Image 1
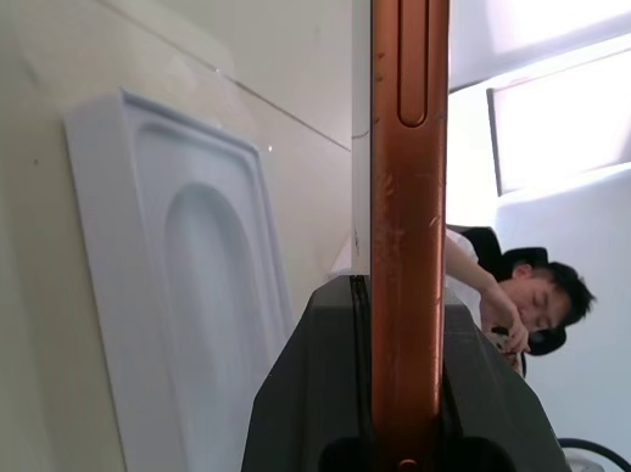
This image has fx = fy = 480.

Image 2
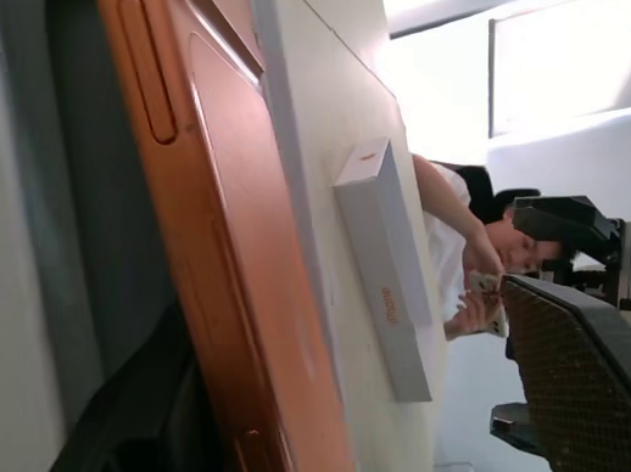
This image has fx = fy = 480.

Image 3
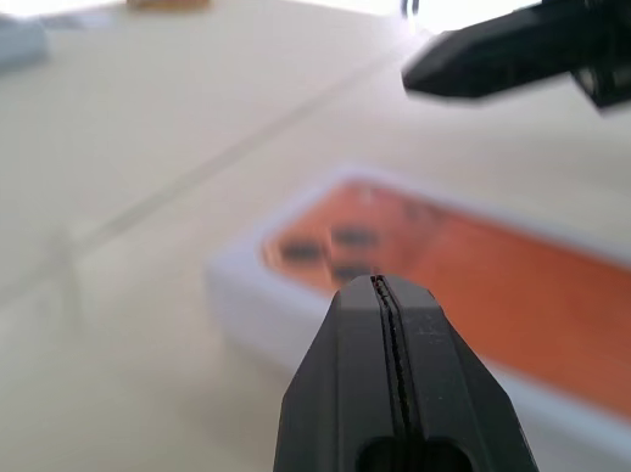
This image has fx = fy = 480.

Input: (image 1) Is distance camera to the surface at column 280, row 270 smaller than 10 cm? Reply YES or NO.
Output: NO
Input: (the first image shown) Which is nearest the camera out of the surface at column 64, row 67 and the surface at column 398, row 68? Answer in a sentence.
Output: The nearer to the camera, of the surface at column 64, row 67 and the surface at column 398, row 68, is the surface at column 398, row 68.
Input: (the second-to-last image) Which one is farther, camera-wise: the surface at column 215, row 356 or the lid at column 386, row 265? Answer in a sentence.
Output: Looking at the surface at column 215, row 356 and the lid at column 386, row 265, the one further back is the lid at column 386, row 265.
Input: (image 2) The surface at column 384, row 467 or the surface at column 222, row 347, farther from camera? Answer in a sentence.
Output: Comparing the surface at column 222, row 347 and the surface at column 384, row 467, the more distant object is the surface at column 384, row 467.
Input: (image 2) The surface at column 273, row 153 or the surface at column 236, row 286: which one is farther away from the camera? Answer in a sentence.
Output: Of the surface at column 273, row 153 and the surface at column 236, row 286, the camera is farther from the surface at column 273, row 153.
